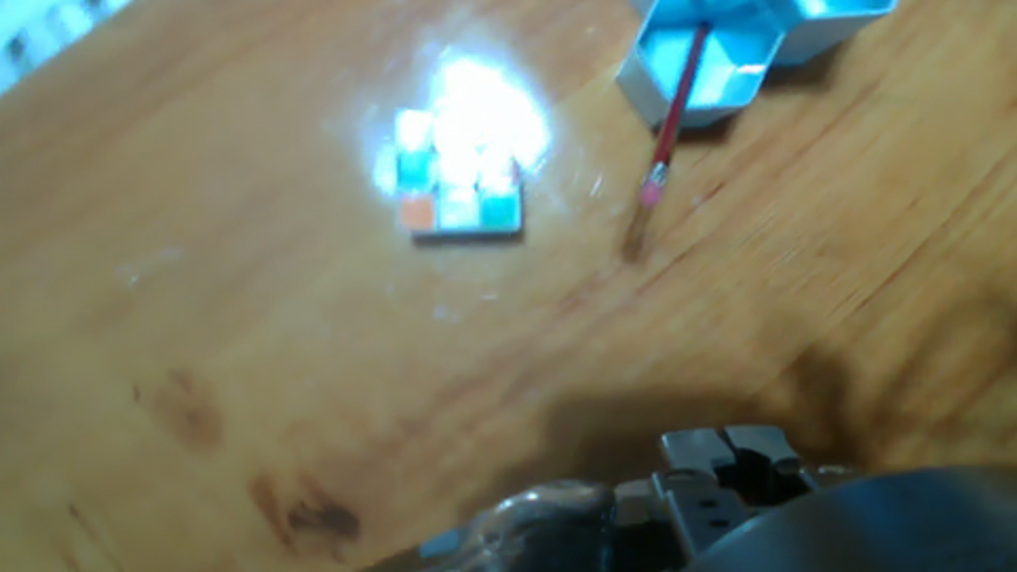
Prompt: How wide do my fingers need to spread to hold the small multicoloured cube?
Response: 53 mm

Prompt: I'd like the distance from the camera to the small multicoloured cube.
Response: 423 mm

